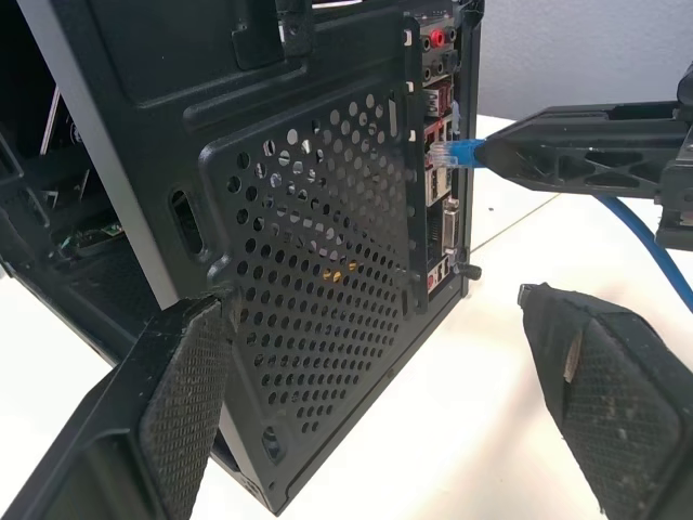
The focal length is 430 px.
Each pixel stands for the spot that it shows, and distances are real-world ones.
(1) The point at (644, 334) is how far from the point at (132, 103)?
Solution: 11.5 centimetres.
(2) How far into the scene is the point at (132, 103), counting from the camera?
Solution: 10.1 centimetres.
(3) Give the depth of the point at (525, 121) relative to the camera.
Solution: 17.8 centimetres.
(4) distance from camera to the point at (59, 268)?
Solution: 37.9 centimetres.
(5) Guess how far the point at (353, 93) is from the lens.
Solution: 15.4 centimetres.
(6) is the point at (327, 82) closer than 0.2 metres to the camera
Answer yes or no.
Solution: Yes.
